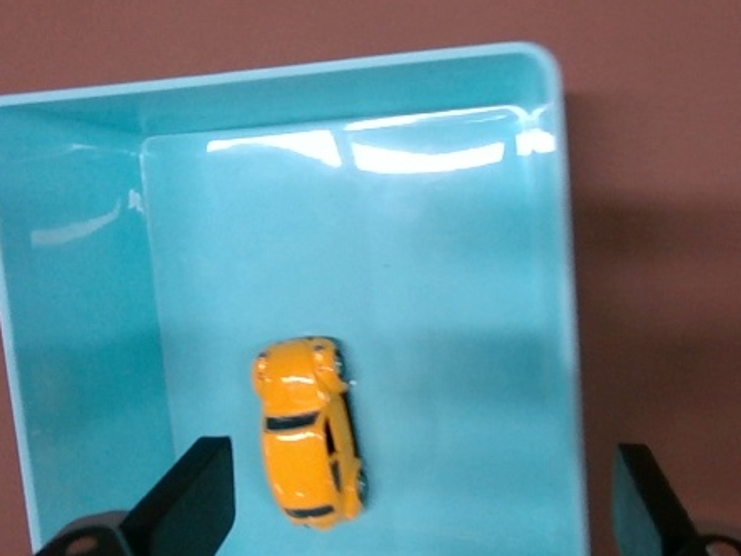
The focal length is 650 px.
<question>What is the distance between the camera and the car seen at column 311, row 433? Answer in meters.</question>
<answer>0.334 m.</answer>
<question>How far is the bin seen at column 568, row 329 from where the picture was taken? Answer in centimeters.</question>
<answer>28.6 cm.</answer>
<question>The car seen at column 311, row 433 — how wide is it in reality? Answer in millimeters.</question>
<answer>49 mm.</answer>
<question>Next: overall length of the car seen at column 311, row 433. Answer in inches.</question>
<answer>4.1 in.</answer>
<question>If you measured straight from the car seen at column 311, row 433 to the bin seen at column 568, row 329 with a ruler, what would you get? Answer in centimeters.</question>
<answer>14.7 cm.</answer>
